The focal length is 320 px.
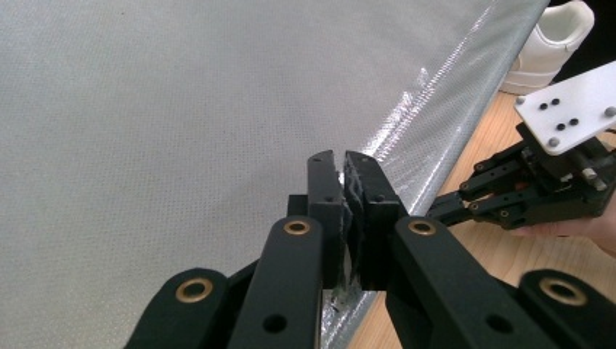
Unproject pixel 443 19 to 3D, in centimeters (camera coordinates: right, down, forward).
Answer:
(7.4, -8.5, 17.1)

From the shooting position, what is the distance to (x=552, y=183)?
0.765 ft

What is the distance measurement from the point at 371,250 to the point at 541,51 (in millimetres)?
420

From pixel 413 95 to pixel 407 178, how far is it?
0.05 m

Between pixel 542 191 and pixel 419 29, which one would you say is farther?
pixel 542 191

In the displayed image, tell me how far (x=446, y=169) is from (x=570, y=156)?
15.5cm

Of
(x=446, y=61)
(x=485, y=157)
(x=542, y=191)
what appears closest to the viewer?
(x=446, y=61)

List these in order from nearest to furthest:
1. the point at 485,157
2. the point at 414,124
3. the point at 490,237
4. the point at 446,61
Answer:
the point at 414,124 < the point at 446,61 < the point at 490,237 < the point at 485,157

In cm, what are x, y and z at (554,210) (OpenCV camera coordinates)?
(18.1, 2.6, 23.0)

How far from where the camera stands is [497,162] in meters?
0.27

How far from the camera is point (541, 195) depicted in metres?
0.24

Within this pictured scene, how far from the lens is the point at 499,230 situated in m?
0.33

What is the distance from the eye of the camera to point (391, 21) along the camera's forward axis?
16.5cm

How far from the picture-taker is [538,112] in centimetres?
21.3

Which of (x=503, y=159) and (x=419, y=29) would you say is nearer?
(x=419, y=29)

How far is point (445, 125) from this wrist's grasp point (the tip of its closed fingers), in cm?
5.5

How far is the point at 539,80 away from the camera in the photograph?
0.41 meters

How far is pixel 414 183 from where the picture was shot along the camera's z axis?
116 mm

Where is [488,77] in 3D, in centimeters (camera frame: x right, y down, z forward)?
(8.3, -4.4, 14.4)

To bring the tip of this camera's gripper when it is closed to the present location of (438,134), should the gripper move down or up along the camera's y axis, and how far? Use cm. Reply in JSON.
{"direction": "up", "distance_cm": 1.8}

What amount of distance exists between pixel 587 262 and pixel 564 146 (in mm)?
211

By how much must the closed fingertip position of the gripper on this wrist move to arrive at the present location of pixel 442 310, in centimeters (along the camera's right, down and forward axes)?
(1.2, 2.0, -6.0)

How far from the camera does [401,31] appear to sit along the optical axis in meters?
0.16

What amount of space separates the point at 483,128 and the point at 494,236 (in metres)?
0.14

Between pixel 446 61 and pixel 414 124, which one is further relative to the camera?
pixel 446 61

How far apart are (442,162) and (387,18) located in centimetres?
9.1

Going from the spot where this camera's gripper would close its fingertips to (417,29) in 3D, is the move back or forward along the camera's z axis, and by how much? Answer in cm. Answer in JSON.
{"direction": "forward", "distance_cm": 5.4}
